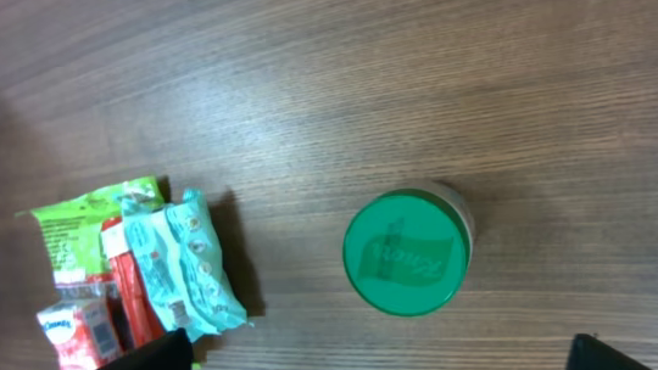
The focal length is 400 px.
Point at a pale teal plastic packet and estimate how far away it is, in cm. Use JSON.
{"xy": [169, 233], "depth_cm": 30.4}
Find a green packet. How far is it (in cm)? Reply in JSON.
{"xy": [70, 219], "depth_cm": 35.3}
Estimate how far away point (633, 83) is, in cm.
23.5
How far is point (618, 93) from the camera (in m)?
0.238
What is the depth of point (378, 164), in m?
0.287
